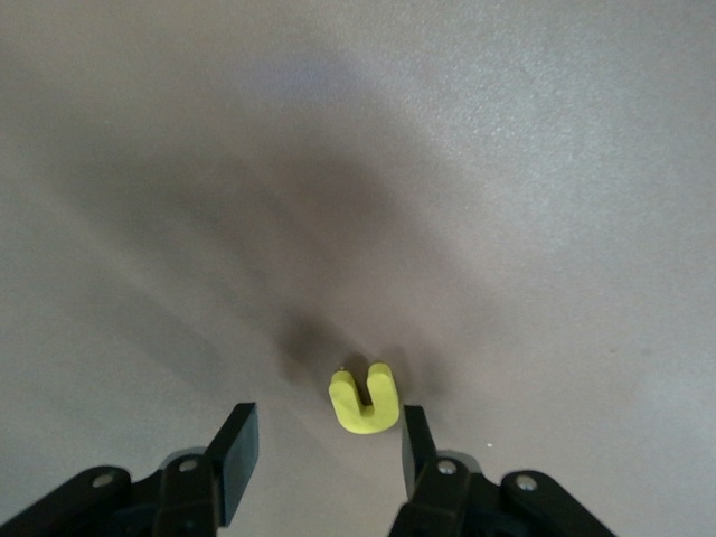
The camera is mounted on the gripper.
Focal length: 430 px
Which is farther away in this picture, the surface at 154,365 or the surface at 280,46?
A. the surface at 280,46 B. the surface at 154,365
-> B.
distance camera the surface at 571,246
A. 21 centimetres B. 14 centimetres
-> B.
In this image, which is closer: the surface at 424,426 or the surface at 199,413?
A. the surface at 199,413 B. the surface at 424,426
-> B.
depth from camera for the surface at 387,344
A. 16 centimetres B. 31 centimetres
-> A.
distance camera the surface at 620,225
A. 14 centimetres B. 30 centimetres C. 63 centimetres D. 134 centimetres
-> A.
